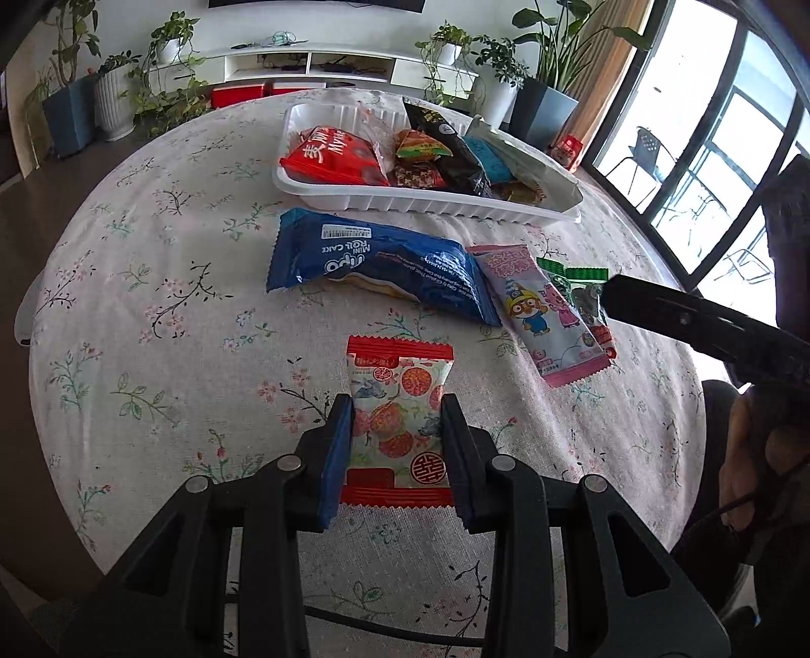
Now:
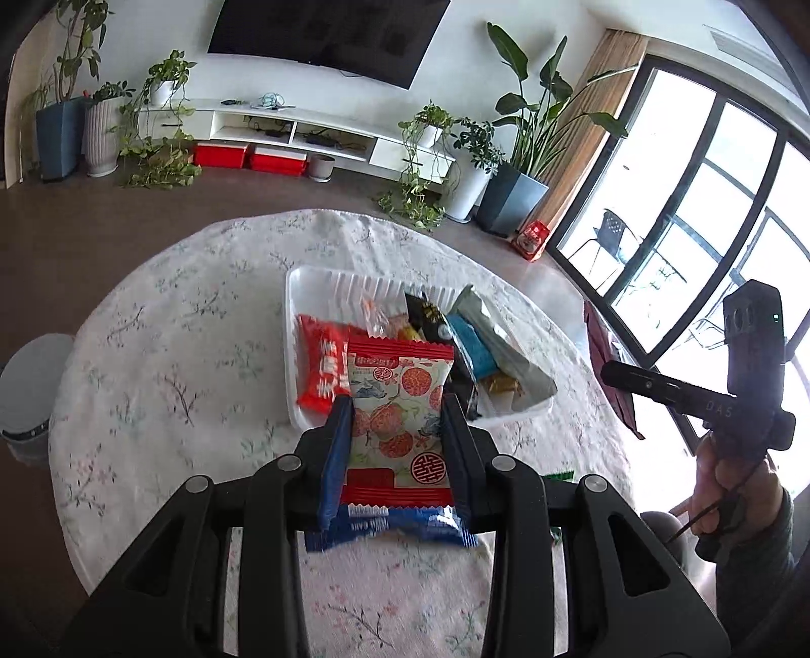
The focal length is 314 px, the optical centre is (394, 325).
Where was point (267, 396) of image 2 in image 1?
[259, 188]
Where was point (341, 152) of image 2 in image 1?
[360, 76]
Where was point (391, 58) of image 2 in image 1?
out of view
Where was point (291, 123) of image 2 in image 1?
[306, 55]
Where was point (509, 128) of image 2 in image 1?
[530, 46]
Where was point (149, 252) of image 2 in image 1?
hidden
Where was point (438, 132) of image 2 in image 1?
[458, 49]
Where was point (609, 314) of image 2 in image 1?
[650, 232]
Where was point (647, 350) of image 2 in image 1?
[688, 271]
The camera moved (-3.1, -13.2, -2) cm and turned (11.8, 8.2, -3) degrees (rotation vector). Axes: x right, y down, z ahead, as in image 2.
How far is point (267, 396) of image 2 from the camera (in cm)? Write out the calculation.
Same point in image 1: (259, 188)
Lens distortion: too large to triangulate
Depth ~ 24.4 cm
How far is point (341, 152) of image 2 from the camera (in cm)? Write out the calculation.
Same point in image 1: (360, 76)
Lens distortion: too large to triangulate
Depth ~ 168.8 cm
